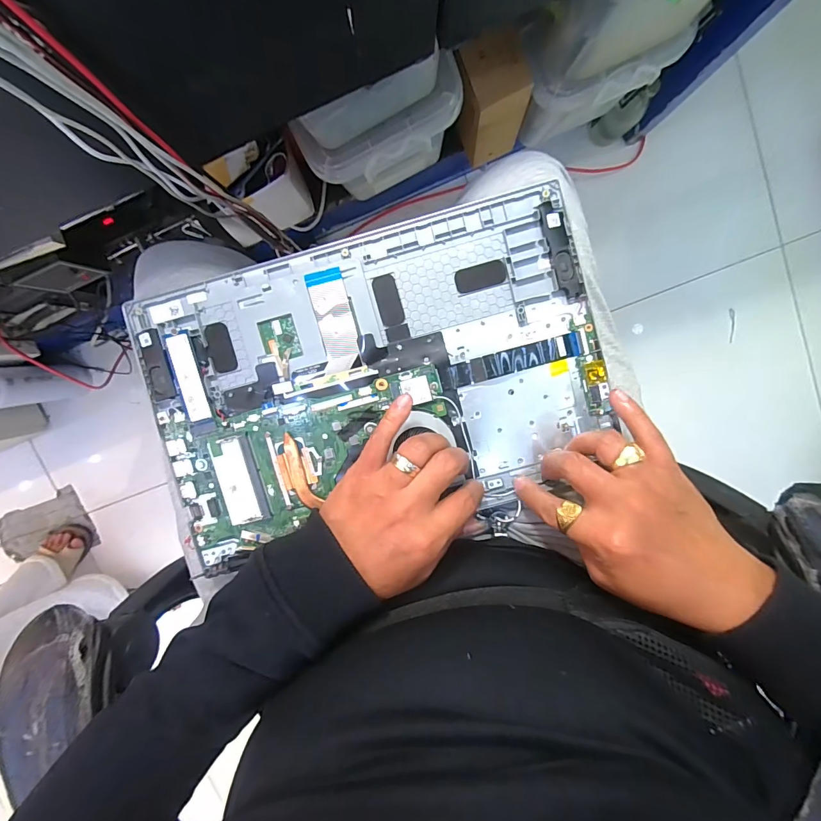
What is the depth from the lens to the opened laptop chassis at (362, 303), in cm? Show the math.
Edges: (163, 448), (598, 335)
Physical size across the view ~ 36.6 cm
Size in pixels = sqrt((598 - 163)**2 + (448 - 335)**2) = 449 px
Focal length ~ 400 px
Depth = focal length * physical size / size in pixels = 400 * 36.6 / 449 = 32.6 cm
